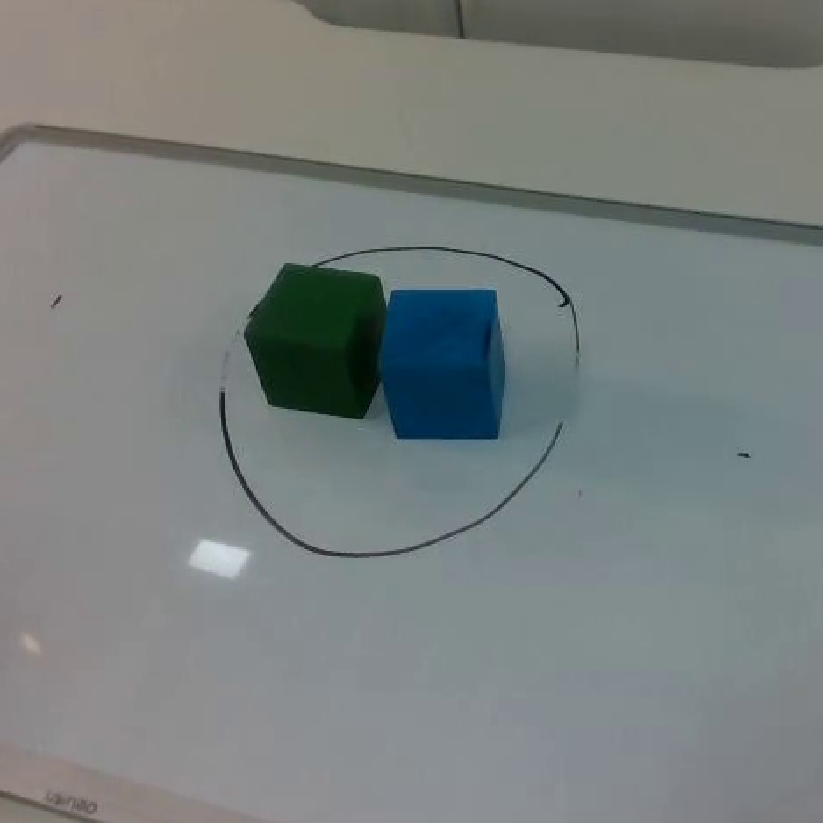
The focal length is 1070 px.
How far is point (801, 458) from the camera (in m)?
0.48
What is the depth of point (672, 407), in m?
0.50
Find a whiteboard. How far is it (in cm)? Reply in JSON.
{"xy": [625, 658], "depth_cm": 41.8}
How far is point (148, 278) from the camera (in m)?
0.59
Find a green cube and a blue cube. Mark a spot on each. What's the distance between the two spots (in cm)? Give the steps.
Green cube: pixel (313, 330), depth: about 48.0 cm
Blue cube: pixel (443, 372), depth: about 45.9 cm
Gap in the image plane: about 6.3 cm
Depth gap = 48.0 - 45.9 = 2.1 cm
Straight-line distance = sqrt(gap in the image plane^2 + depth gap^2) = sqrt(6.3^2 + 2.1^2) = 6.6 cm
